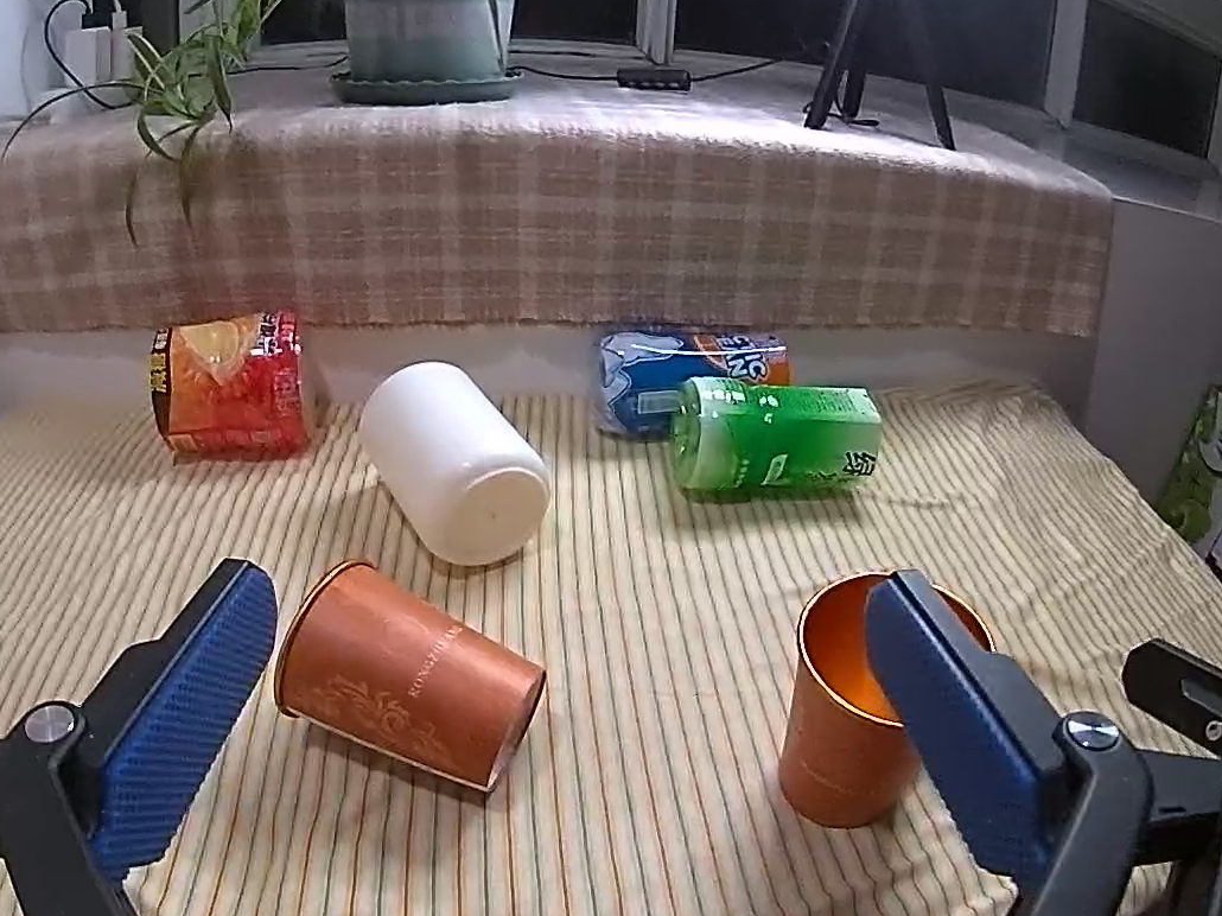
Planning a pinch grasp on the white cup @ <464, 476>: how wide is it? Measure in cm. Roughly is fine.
7 cm
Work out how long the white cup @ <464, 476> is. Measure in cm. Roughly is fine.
11 cm
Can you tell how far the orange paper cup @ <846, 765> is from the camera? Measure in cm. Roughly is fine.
21 cm
